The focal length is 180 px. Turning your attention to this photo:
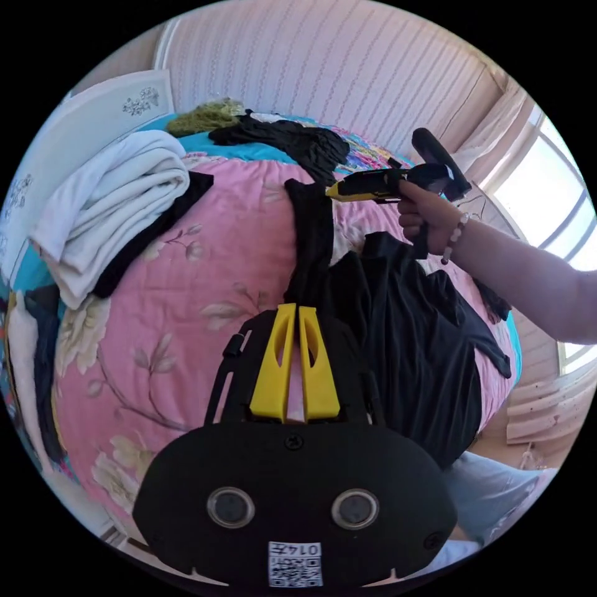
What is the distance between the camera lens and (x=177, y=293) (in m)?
0.226

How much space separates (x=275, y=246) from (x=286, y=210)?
11.4 cm

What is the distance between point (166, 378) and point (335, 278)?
286mm

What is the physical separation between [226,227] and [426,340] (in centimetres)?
46.3

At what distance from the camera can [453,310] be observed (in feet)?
1.204

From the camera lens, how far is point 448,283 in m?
0.390

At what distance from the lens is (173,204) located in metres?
0.248

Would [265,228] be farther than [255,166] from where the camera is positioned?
No

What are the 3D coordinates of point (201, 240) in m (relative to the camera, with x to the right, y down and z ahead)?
(-0.173, -0.113, 0.265)

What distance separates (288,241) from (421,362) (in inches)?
13.88

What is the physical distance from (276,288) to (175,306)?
0.513 feet

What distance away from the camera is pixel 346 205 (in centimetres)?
42.3

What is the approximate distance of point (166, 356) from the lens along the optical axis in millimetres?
186

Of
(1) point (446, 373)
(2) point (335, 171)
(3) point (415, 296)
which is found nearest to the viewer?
(1) point (446, 373)

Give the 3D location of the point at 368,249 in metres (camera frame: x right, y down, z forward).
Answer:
(0.148, -0.123, 0.357)

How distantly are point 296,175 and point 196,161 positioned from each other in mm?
308

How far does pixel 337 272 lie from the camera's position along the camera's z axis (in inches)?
11.28

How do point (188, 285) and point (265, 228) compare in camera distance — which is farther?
point (265, 228)

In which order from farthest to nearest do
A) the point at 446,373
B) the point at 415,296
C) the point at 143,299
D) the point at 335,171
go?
the point at 335,171 > the point at 415,296 > the point at 446,373 > the point at 143,299

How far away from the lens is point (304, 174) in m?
0.450

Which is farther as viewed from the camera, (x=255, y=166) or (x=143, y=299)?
(x=255, y=166)

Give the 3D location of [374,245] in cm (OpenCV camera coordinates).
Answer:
(16.1, -13.0, 35.1)

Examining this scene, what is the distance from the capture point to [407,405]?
24.2 cm
